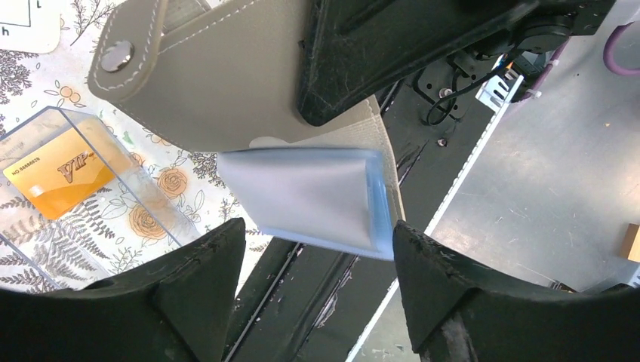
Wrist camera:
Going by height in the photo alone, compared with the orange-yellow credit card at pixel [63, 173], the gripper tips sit lower.
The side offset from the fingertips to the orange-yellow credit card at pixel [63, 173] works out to 9.0 inches left.
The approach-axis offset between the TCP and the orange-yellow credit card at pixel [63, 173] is 4.3 inches.
